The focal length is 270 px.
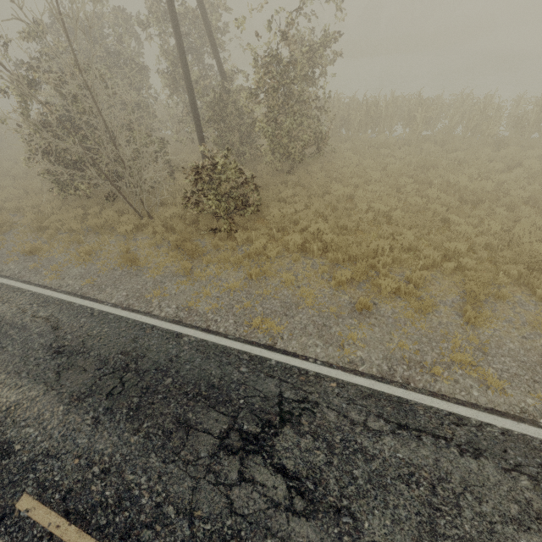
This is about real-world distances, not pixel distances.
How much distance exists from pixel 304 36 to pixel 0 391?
1364cm

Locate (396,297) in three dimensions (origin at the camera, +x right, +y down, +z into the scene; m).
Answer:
(3.17, 0.67, 6.82)

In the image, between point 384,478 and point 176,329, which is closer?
point 384,478

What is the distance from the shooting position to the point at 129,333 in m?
6.68

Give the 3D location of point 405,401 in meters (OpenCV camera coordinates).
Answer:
(2.43, 2.37, 4.91)

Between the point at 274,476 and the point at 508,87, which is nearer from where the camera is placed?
the point at 274,476

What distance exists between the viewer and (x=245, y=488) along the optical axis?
4.18m

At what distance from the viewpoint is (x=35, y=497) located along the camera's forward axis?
4371mm

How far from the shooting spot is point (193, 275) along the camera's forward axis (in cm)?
823

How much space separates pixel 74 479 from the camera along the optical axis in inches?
177

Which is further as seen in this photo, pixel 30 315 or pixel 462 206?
pixel 462 206

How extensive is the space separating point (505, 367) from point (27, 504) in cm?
874

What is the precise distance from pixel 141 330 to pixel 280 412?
3.97 metres

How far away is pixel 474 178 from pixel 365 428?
35.3 ft

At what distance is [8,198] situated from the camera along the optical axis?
13.6m

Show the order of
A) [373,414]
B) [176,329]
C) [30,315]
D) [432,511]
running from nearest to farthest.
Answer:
[432,511] → [373,414] → [176,329] → [30,315]

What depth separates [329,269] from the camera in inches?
307

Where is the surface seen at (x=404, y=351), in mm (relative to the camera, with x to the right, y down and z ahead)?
(2842, 1723, 5773)

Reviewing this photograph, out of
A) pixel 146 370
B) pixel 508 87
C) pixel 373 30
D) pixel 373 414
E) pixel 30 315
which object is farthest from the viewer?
pixel 373 30

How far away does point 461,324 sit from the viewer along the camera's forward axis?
6043 mm

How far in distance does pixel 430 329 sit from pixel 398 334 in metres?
0.73

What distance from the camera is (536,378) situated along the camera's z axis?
5.12 m

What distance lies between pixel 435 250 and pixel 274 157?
7972 millimetres
